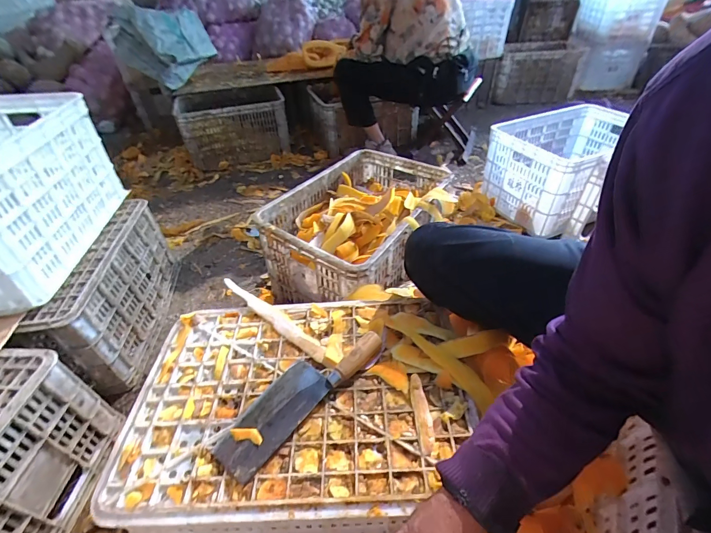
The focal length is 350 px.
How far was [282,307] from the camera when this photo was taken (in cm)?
65.8

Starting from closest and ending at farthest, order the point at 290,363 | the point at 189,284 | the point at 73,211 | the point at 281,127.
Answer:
the point at 290,363 < the point at 73,211 < the point at 189,284 < the point at 281,127

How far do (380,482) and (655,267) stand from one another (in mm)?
383

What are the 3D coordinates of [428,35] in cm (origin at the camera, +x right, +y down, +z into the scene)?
(32.4, -102.1, 153.5)

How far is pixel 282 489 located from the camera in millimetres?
433

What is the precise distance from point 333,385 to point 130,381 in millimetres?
631

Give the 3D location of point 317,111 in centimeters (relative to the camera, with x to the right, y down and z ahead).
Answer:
(-19.1, -78.3, 176.1)

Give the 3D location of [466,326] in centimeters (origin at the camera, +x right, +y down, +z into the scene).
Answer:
(21.6, 11.7, 67.5)

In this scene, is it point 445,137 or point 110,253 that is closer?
point 110,253

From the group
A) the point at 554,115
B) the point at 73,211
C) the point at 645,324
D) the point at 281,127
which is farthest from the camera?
the point at 281,127

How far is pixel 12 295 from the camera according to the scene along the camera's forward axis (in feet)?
2.216

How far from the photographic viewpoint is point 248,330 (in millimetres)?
632

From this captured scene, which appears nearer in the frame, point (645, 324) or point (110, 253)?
point (645, 324)

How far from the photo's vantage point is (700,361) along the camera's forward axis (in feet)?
0.708

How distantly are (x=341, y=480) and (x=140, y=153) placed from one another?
1.936m

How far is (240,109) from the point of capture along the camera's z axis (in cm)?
154.8

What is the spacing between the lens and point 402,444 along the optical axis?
467 millimetres

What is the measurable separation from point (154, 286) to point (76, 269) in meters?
0.210

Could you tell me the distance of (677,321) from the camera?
213 mm

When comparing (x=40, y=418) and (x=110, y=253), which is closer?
(x=40, y=418)

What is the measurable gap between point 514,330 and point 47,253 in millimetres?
952

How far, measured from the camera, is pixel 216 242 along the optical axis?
1.286 meters

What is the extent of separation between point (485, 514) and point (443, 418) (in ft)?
0.656
